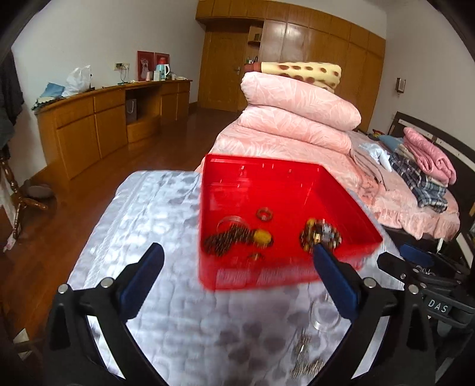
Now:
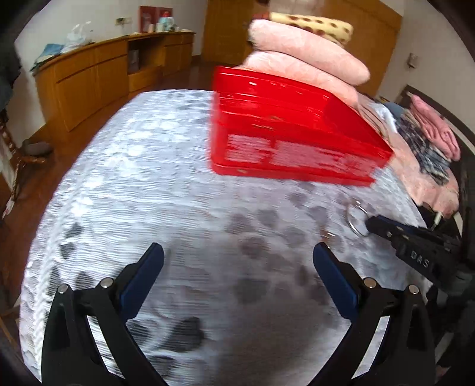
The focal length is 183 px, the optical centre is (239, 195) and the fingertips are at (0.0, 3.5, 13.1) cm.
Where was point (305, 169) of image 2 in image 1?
[290, 279]
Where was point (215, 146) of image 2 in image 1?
[205, 271]
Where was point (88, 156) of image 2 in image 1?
[89, 258]
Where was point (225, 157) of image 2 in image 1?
[215, 283]
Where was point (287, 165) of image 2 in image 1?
[271, 281]
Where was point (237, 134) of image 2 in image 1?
[225, 268]
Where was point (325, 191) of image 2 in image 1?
[309, 292]
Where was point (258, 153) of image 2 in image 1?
[245, 277]
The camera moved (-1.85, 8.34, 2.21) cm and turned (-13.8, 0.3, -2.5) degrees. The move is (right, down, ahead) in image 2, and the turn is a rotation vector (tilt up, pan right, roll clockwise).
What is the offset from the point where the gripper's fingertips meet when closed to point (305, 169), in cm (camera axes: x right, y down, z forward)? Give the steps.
Same point in image 1: (290, 279)
Lens distortion: too large to triangulate
Depth by eye ~ 19.0 cm
Right of the camera ~ 7.3 cm
Down from the camera ~ -2.8 cm
Offset = (right, down, depth) - fingertips = (7.3, -2.8, 19.0) - (0.0, 3.5, 13.1) = (7.3, -6.3, 5.9) cm
Would closing now pinch that exact spot? no
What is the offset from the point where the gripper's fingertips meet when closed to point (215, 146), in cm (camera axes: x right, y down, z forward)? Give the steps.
Same point in image 1: (205, 271)
Lens distortion: too large to triangulate
Depth by eye ~ 16.4 cm
Right of the camera = (x - centre x) * depth / focal length = (215 - 239) * 16.4 / 183 = -2.2 cm
Down from the camera = (y - centre y) * depth / focal length = (146 - 195) * 16.4 / 183 = -4.4 cm
Offset = (right, down, depth) - fingertips = (-2.2, -4.4, 16.4) - (0.0, 3.5, 13.1) = (-2.2, -7.9, 3.3) cm
Would closing now pinch that exact spot? no
